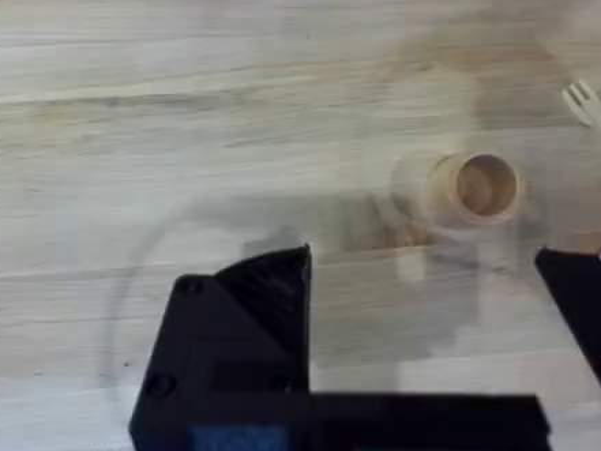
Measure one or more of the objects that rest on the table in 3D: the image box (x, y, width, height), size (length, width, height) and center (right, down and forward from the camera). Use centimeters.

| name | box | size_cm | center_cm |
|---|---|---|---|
| wooden cup | [421, 153, 102, 72] | [5.9, 5.3, 5.8] | [12.7, -2.6, 37.5] |

